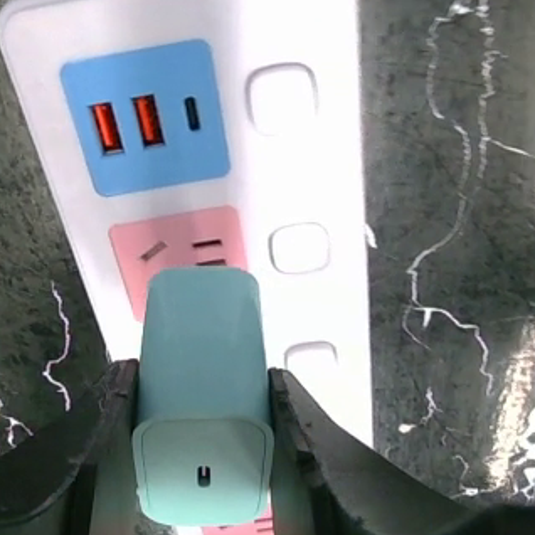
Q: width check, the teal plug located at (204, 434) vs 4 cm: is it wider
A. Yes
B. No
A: B.
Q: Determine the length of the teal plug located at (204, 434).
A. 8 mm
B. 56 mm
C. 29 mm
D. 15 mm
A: B.
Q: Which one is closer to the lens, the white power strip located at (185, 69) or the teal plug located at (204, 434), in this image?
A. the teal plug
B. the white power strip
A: A.
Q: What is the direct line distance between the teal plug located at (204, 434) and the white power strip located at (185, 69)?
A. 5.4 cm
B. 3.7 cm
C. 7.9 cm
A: C.
